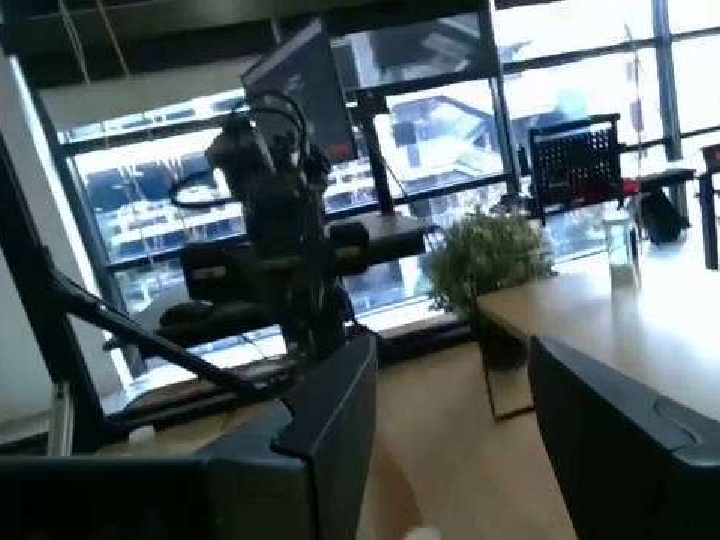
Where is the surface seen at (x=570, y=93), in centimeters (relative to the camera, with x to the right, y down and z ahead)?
(166.8, -139.7, 368.0)

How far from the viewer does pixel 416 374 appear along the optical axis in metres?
0.721

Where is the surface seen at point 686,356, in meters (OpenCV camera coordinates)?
(0.211, 0.056, 0.292)

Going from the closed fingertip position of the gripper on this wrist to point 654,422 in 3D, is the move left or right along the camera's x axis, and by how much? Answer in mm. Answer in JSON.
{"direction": "right", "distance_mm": 18}

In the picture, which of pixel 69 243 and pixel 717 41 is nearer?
pixel 69 243

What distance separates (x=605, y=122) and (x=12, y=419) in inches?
147.05

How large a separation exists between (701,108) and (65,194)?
4881 mm

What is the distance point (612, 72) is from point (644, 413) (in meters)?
4.428

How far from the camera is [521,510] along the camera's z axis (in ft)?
1.315

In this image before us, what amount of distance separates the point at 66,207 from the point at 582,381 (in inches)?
147.75

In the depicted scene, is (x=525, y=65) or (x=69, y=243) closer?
(x=69, y=243)

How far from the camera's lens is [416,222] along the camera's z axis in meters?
1.250

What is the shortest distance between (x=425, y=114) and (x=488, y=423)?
3.245 meters

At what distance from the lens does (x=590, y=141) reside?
2421 mm

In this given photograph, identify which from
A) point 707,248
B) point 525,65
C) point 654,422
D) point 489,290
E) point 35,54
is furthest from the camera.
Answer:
point 525,65

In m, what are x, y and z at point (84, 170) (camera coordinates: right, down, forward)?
(-1.798, -0.657, 3.401)

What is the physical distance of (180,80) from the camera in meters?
3.337

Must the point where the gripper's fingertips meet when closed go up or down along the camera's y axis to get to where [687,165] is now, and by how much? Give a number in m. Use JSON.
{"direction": "up", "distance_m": 0.598}

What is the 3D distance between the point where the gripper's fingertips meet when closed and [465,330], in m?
0.706

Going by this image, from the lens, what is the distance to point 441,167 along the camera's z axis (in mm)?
3544

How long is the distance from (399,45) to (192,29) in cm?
138.4

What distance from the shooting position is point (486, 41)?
11.600 feet

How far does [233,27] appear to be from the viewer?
3.315 metres

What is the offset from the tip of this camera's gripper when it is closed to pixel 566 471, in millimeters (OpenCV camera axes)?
(14, 18, -24)

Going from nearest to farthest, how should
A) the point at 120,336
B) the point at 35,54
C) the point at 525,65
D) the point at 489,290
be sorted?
the point at 489,290
the point at 120,336
the point at 35,54
the point at 525,65

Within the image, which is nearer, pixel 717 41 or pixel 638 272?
pixel 638 272

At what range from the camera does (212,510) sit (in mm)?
37
